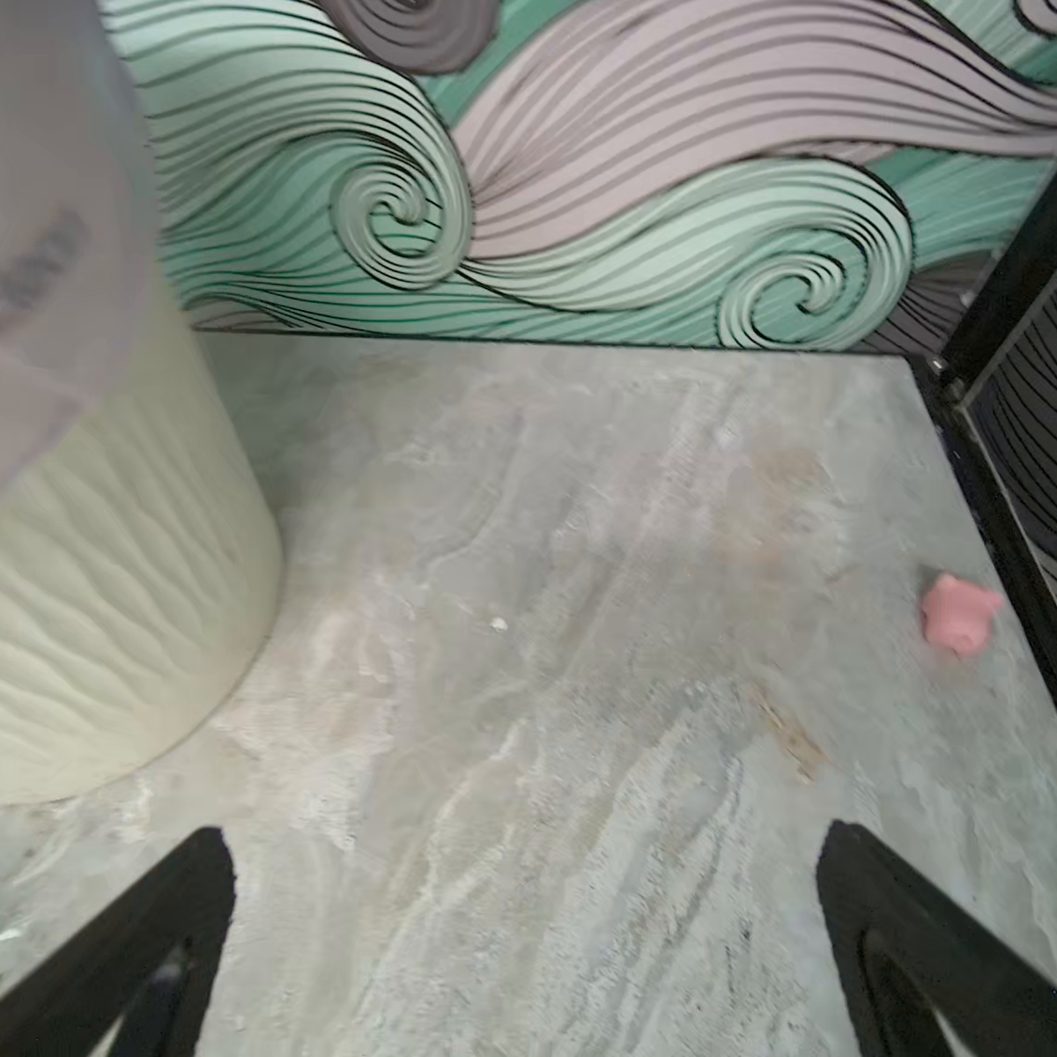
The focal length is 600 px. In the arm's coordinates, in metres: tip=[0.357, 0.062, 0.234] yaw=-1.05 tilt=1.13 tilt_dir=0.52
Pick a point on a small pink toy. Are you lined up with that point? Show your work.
Small pink toy: at (958, 617)
Spot straight below the gripper: (512, 958)
Error right in the image ≈ 0.251 m
Error up in the image ≈ 0.146 m
Image right, in the arm's axes = (cos(yaw), sin(yaw)) = (cos(-1.05), sin(-1.05)) = (0.498, -0.867)
Image up, in the arm's axes = (-sin(yaw), cos(yaw)) = (0.867, 0.498)
Move = error right · image right + error up · image up = 0.251 · (0.498, -0.867) + 0.146 · (0.867, 0.498) = (0.252, -0.145) m
Goal = tip + move = (0.357, 0.062) + (0.252, -0.145) = (0.609, -0.083) m
Length of the move = √(0.252² + (-0.145)²) = 0.291 m
Lined up (within 0.02 m)? 0.291 ≥ 0.02, so no
